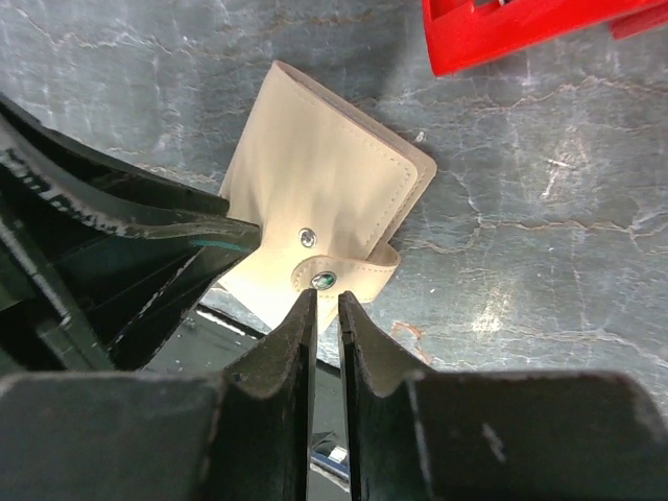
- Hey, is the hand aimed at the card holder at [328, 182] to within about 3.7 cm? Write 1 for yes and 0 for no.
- 1
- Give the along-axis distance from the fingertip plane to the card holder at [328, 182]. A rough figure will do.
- About 0.04 m
